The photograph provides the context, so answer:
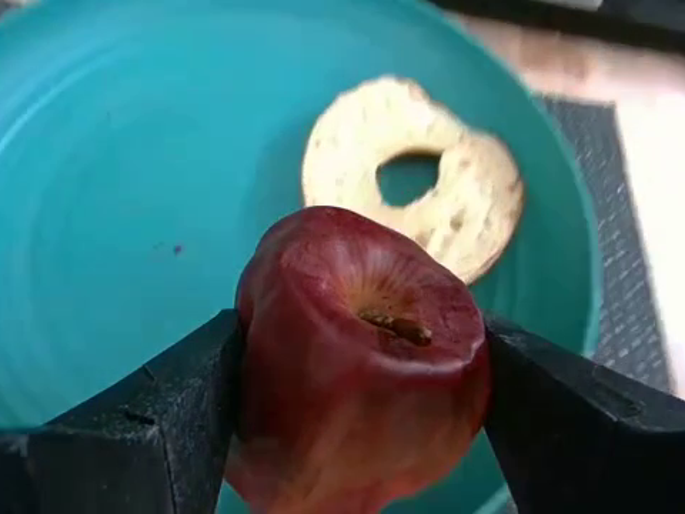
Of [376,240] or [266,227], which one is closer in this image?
[376,240]

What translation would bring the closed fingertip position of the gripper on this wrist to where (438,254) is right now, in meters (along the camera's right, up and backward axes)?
(0.030, 0.018, -0.067)

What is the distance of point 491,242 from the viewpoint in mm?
182

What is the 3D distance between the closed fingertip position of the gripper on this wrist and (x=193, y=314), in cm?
8.8

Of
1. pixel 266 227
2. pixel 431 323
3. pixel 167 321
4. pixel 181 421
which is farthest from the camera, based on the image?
pixel 266 227

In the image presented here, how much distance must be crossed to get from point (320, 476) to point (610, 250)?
0.627 feet

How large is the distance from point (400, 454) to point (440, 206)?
120mm

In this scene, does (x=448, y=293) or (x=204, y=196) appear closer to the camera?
(x=448, y=293)

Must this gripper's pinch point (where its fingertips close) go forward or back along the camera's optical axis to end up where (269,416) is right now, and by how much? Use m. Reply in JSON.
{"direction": "back", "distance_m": 0.024}

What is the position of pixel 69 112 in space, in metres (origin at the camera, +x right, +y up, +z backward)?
(-0.115, 0.061, -0.188)

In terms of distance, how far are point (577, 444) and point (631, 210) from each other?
7.80 inches

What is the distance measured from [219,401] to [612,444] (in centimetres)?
6.2

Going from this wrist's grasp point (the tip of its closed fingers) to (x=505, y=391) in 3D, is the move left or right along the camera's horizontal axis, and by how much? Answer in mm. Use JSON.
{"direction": "right", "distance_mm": 26}

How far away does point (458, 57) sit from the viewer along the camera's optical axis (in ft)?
0.690

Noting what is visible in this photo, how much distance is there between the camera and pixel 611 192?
0.771ft

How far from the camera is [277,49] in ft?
0.716

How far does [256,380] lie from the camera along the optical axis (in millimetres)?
88

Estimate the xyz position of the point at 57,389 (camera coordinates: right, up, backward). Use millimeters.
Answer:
(-93, -43, -147)

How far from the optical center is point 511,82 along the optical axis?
20.2cm

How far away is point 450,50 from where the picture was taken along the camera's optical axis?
211 millimetres

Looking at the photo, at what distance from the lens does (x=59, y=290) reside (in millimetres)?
163

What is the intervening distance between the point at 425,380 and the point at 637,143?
0.241 metres

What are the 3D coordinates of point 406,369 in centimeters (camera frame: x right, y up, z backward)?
(1.0, -1.8, -7.6)

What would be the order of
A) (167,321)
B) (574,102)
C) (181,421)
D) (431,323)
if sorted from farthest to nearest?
1. (574,102)
2. (167,321)
3. (431,323)
4. (181,421)

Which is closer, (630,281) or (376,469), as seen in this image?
(376,469)

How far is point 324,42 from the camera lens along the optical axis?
219 millimetres

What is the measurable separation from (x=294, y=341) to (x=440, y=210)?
0.118 metres
